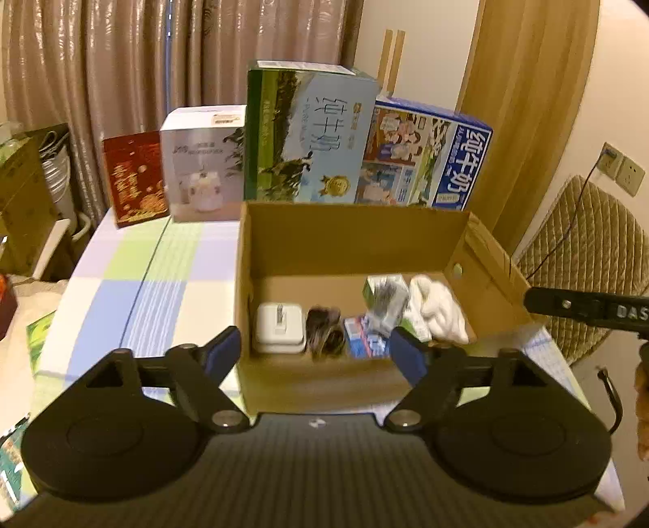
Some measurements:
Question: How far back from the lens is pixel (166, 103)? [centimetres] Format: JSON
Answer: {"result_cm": 111.3}

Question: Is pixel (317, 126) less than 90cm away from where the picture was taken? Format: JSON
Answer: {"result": true}

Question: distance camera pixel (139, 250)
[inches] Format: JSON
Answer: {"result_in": 17.6}

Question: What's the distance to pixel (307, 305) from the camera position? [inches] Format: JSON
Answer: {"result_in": 16.4}

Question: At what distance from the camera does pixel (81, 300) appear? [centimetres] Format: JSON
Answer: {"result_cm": 35.0}

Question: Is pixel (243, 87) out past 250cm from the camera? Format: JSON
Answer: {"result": false}

